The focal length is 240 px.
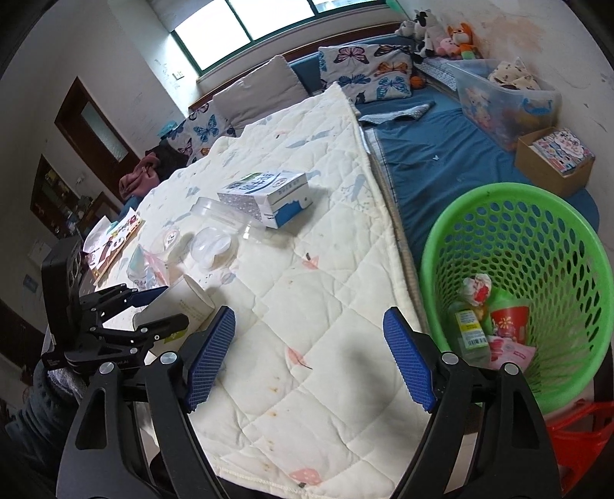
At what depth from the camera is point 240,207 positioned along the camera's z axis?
27.5cm

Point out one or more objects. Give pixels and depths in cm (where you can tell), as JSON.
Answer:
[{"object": "carton", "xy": [267, 192], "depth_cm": 24.0}, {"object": "green basket", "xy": [572, 227]}, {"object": "red cup", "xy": [509, 321]}, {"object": "wad", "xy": [478, 288], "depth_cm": 30.9}]

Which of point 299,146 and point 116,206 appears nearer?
point 299,146

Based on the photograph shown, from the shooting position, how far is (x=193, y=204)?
447 millimetres

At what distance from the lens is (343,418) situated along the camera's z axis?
13.8cm

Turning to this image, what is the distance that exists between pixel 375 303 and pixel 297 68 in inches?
64.88

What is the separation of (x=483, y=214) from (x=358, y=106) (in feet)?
3.92

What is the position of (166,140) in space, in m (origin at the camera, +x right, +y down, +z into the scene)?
(-1.219, -0.911, 1.599)

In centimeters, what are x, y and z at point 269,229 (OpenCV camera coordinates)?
(-5.0, -2.3, 29.3)

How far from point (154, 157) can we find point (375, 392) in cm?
211.9

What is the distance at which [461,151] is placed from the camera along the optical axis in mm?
642

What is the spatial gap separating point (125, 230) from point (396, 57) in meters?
1.64

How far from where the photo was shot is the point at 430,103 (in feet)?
2.98

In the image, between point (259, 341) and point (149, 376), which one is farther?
point (259, 341)

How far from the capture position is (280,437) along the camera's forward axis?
0.14 m

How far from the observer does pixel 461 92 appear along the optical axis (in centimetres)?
67.3

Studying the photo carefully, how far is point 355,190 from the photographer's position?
268mm

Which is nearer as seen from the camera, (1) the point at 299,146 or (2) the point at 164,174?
(1) the point at 299,146
